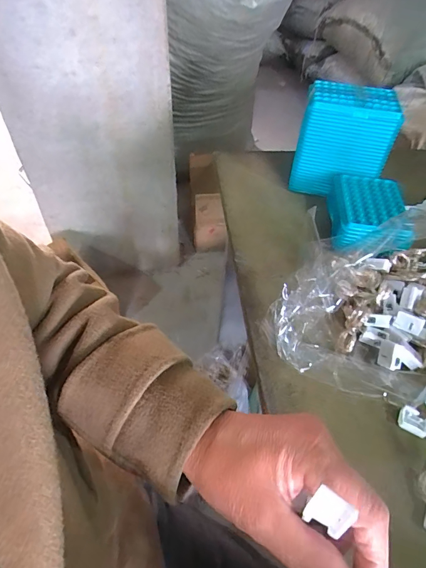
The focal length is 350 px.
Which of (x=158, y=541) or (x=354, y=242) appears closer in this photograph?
(x=158, y=541)

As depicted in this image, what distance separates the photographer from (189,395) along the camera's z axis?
9.08 inches

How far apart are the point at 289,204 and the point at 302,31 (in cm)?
203.5

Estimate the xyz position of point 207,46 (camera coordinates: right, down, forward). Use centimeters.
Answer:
(-1.7, -69.5, 102.5)

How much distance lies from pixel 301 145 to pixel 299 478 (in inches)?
17.60

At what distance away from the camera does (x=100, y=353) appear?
0.255 meters

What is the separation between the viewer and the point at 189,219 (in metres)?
1.635

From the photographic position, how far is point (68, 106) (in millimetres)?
864

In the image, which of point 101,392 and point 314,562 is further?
point 101,392

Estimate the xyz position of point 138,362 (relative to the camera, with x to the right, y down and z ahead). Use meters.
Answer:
(-0.053, 0.056, 0.248)

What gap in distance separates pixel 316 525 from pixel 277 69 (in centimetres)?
266.4

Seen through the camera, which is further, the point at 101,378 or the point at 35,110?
the point at 35,110

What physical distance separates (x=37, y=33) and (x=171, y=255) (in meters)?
0.762

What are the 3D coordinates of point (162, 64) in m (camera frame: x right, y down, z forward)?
(-0.114, -0.496, 0.794)

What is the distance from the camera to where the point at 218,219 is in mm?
1266

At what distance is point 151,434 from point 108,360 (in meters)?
0.060

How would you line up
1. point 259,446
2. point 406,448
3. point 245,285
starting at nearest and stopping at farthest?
point 259,446, point 406,448, point 245,285

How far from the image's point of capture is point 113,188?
1.063 metres

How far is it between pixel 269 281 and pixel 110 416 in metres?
0.257

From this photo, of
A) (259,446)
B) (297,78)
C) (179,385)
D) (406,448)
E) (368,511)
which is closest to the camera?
(368,511)

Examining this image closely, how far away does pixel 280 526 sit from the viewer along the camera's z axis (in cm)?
18.2

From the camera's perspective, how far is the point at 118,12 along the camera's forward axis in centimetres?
69.7

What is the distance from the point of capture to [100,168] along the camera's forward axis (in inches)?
39.81
